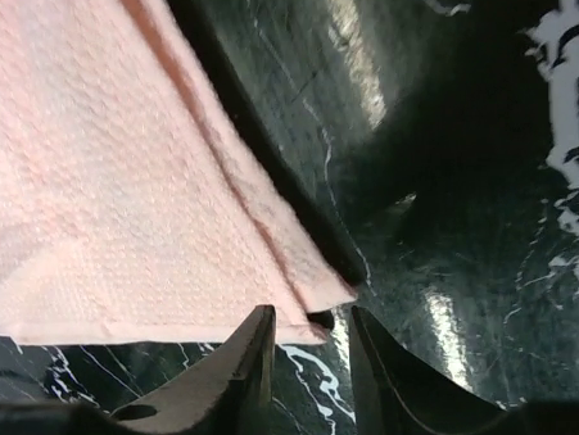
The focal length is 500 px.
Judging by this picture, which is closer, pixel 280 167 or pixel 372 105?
pixel 372 105

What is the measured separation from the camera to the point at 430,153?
126mm

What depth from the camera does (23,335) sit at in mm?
300

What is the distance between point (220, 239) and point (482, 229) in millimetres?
90

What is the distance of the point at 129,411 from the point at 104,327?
0.20 metres

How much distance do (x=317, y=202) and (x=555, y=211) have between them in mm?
65

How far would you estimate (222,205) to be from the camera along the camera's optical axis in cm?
16.8

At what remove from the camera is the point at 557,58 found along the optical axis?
102 mm

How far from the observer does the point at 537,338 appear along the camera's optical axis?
0.471 ft

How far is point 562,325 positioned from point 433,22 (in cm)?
9.1

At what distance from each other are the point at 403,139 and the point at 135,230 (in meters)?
0.12

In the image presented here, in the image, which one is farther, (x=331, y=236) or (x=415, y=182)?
(x=331, y=236)

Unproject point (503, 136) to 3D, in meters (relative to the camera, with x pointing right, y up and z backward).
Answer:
(0.050, 0.019, -0.116)

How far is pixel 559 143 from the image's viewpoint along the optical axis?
0.363ft

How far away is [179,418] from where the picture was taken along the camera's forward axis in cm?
6.9

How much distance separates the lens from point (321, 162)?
14.3 cm

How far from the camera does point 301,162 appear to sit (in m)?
0.15

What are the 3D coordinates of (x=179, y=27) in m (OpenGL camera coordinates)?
(-0.029, 0.050, -0.139)

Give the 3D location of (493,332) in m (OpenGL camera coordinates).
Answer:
(0.063, -0.036, -0.150)

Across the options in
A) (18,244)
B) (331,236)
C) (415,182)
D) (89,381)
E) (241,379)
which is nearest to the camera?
(241,379)

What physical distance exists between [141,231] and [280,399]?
0.10 metres

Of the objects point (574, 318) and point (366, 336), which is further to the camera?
point (574, 318)

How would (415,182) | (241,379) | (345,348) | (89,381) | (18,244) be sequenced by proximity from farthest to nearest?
1. (89,381)
2. (18,244)
3. (345,348)
4. (415,182)
5. (241,379)
